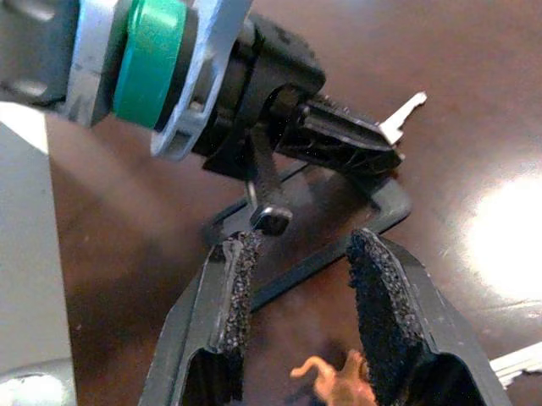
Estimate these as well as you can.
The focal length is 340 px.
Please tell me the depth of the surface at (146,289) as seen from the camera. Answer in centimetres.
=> 23.0
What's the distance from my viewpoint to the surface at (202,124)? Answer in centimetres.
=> 12.0
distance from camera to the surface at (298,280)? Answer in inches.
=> 7.2
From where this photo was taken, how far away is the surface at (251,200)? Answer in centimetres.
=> 12.8
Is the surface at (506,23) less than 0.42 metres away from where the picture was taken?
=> yes
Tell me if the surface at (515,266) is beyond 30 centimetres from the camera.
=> no
